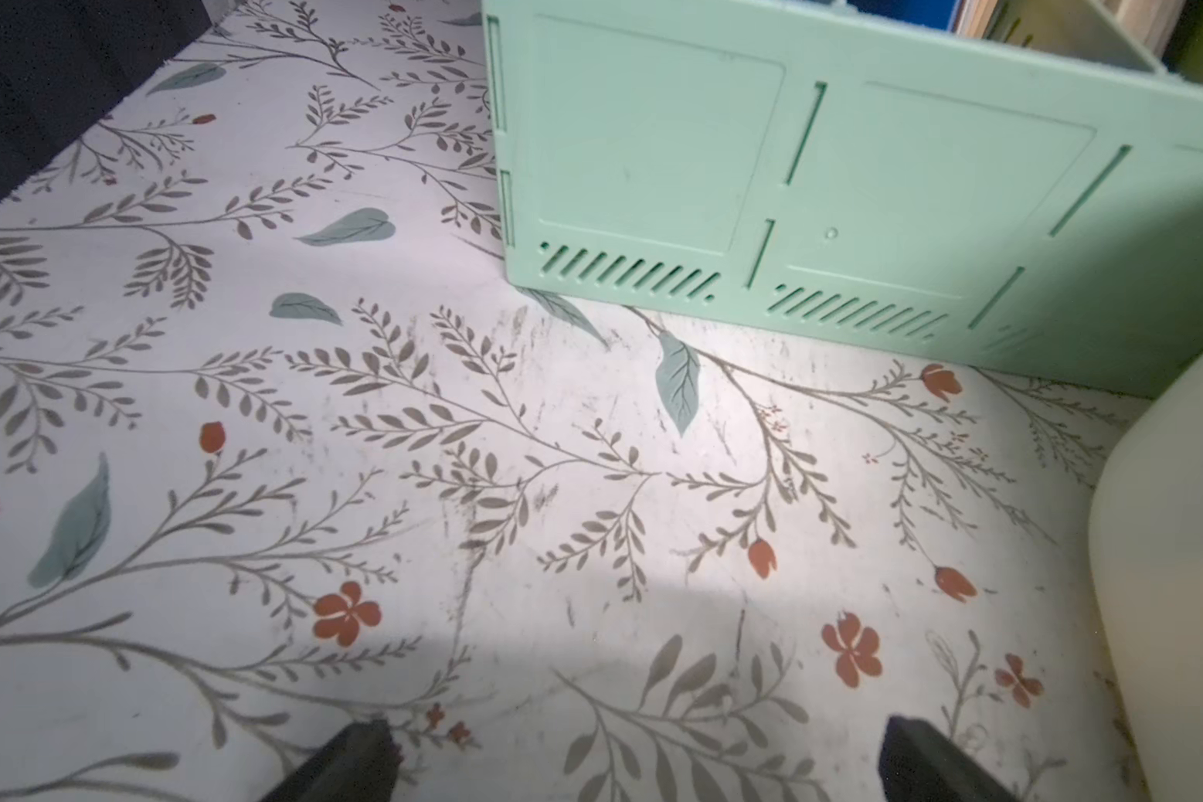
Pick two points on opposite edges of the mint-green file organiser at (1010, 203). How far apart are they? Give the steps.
True size ≈ 9.0 cm
Edge pixels: (880, 347), (935, 31)
Apparent size = √((935 - 880)² + (347 - 31)²) = 321 px
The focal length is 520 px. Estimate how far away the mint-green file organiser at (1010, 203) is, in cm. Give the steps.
Distance from the camera = focal length × true size / apparent size = 520 × 9.0 / 321 = 14.6 cm
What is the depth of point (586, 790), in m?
0.113
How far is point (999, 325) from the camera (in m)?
0.177
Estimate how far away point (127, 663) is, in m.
0.113
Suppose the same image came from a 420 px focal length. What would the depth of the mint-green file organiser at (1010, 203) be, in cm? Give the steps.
Distance from the camera = focal length × true size / apparent size = 420 × 9.0 / 321 = 11.8 cm
